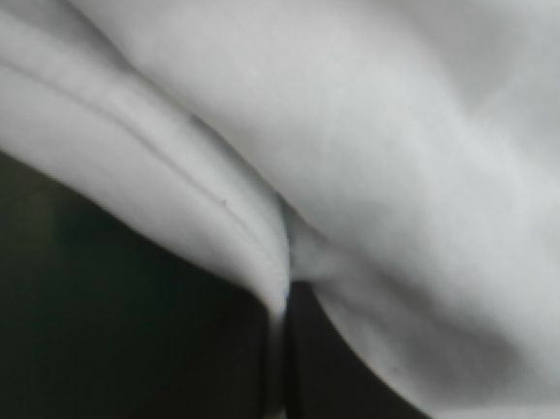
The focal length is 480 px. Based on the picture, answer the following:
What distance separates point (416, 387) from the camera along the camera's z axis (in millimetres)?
112

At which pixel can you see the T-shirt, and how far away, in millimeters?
(356, 126), 84 millimeters

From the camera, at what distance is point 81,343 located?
10.9cm

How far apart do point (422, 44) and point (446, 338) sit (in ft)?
0.198

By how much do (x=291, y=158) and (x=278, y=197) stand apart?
0.050ft

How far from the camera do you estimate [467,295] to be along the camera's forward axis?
0.095 meters

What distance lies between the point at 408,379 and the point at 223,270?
0.162 ft

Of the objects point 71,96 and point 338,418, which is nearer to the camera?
point 338,418

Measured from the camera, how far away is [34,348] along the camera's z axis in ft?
0.356

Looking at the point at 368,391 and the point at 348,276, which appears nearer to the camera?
the point at 368,391

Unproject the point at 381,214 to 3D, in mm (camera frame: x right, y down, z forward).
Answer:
(19, 1, 90)

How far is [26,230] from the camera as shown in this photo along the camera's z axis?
0.099 meters

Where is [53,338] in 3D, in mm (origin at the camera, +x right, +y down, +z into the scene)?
(-50, 29, 108)

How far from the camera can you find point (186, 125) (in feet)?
0.301

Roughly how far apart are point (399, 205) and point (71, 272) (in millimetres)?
69

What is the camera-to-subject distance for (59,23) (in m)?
0.086

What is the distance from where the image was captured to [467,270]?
9.3 cm
